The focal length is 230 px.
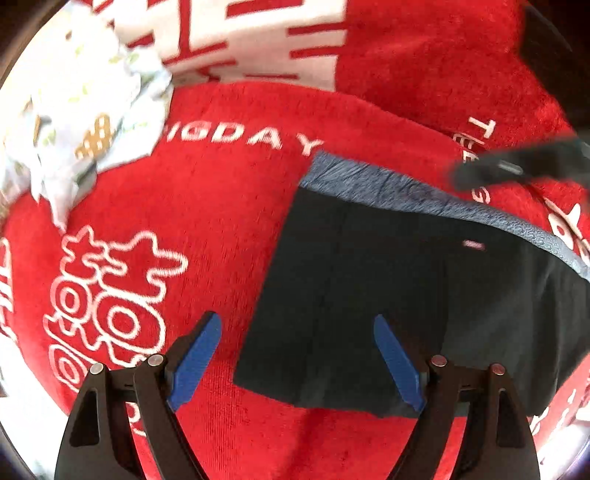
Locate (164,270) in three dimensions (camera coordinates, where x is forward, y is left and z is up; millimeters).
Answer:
(155, 102, -16)

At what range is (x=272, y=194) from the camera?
18.1 cm

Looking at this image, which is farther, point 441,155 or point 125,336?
point 441,155

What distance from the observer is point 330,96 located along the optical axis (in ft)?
0.721

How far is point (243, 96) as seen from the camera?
0.697 feet

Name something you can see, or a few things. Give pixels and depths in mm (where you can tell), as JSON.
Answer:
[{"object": "red blanket", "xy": [229, 206], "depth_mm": 174}, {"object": "crumpled pale printed cloth", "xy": [85, 122]}, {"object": "dark pants", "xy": [387, 295], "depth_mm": 143}, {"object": "grey-blue waistband", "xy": [405, 192], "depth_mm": 165}]

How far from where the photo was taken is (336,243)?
0.159 m

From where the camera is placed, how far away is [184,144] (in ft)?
0.625

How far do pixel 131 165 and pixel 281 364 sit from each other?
0.767 ft

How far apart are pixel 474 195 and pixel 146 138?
35.6 centimetres

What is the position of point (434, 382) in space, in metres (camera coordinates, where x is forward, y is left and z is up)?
(0.060, -0.049, -0.047)

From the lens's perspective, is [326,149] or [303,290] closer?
[303,290]

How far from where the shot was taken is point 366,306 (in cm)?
14.2

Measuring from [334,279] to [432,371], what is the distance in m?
0.093

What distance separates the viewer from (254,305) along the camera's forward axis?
15.5 centimetres

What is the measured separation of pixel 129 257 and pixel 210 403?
0.133 meters

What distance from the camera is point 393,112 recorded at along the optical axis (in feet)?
0.722
